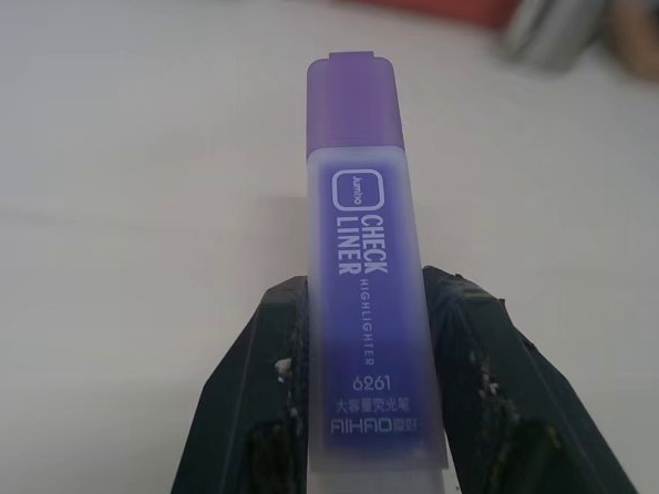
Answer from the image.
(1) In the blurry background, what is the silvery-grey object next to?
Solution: It is next to a red object on its left and a brownish one on its right.
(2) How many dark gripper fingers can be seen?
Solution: Two fingers.
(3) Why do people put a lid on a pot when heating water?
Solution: A lid keeps the heat in, so the water boils sooner.
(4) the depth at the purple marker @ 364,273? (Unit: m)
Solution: 0.090
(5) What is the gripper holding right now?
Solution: It is holding a purple highlighter.
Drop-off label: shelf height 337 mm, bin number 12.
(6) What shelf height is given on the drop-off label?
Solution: 337 mm
